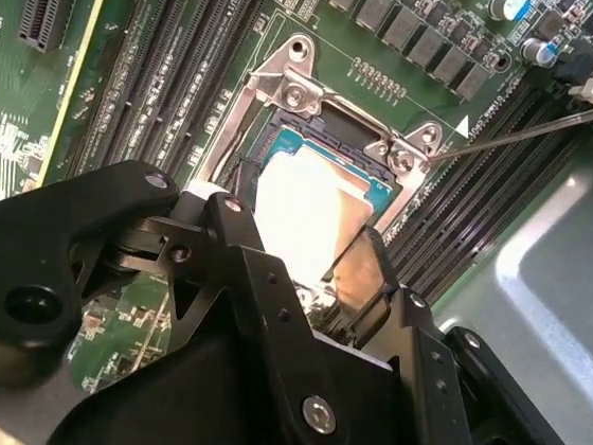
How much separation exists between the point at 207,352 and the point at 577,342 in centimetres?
13.5

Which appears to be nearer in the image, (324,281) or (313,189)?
(313,189)

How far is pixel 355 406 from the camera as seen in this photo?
0.252 feet

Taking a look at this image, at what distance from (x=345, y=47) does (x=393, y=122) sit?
1.22 inches

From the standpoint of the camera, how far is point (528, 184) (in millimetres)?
165

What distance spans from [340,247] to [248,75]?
0.068 metres

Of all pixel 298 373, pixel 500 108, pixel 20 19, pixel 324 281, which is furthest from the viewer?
pixel 324 281

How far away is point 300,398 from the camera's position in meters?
0.064

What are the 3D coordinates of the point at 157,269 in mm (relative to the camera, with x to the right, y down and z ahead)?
(-34, 11, 101)

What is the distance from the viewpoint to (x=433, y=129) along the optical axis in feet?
0.494

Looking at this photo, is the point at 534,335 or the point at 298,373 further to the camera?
the point at 534,335

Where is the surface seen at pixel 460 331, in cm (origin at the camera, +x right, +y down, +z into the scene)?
(4.6, 3.1, 11.7)

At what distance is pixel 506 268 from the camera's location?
180mm

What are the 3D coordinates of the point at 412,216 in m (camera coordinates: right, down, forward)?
(0.046, -0.002, 0.168)

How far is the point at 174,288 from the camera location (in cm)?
10.4

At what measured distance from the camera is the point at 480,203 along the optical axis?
169mm

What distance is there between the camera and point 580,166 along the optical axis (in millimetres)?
165

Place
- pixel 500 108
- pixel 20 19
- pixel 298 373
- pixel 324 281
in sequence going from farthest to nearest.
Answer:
pixel 324 281, pixel 500 108, pixel 20 19, pixel 298 373

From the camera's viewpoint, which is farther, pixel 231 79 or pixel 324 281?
pixel 324 281

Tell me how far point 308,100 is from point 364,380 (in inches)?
3.57

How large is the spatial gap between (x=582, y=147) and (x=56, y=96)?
7.41 inches

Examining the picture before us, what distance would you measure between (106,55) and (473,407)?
0.135 m

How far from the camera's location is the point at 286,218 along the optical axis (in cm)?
14.7
